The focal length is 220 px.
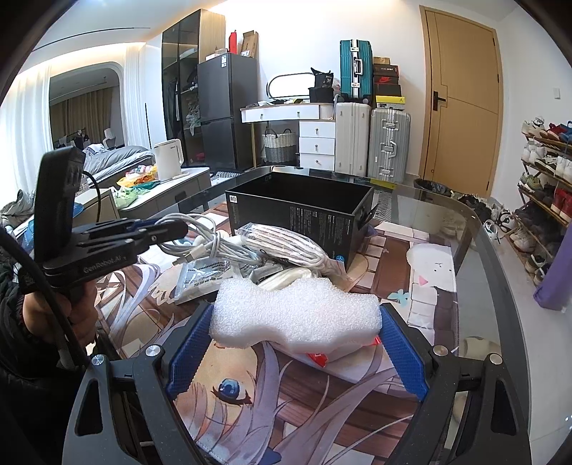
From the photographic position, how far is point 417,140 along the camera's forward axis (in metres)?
1.82

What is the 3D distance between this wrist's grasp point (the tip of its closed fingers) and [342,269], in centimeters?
10.9

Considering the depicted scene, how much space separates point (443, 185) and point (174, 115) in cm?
307.6

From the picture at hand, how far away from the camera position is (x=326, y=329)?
10.1 cm

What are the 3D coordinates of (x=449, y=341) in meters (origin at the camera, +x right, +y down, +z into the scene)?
(0.149, 0.091, 0.162)

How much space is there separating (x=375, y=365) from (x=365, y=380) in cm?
1.7

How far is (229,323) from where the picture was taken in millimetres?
99

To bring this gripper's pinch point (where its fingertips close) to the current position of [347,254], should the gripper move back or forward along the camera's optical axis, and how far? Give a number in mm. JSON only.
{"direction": "forward", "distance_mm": 107}

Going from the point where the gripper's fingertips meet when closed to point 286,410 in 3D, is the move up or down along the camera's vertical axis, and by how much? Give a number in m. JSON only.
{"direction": "down", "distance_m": 0.081}

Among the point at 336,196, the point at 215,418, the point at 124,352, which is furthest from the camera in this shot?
the point at 336,196

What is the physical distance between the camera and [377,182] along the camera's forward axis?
0.58m

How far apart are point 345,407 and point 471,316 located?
0.577 ft

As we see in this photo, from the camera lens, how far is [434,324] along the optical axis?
18.3 cm

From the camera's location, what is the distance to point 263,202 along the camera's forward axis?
0.26 metres

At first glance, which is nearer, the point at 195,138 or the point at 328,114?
the point at 328,114

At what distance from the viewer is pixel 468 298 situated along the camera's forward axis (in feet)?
0.68

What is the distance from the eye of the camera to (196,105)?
6.770 ft

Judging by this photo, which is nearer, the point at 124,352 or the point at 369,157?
the point at 124,352

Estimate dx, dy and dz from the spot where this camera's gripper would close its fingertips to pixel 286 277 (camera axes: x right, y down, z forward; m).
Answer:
(-0.011, -0.008, 0.081)

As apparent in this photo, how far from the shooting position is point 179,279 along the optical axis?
0.749ft

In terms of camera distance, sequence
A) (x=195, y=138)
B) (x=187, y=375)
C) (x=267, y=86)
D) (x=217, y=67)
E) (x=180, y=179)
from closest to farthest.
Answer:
(x=187, y=375)
(x=180, y=179)
(x=217, y=67)
(x=267, y=86)
(x=195, y=138)

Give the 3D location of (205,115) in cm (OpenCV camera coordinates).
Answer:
(-104.6, -151.9, 201.4)

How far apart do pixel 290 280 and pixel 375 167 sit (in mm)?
1833

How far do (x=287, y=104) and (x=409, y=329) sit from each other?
212.8cm

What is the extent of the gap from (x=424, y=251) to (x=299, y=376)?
0.25 metres

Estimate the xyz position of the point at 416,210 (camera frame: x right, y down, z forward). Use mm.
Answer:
(277, -87, 451)

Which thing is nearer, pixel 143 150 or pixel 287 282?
pixel 287 282
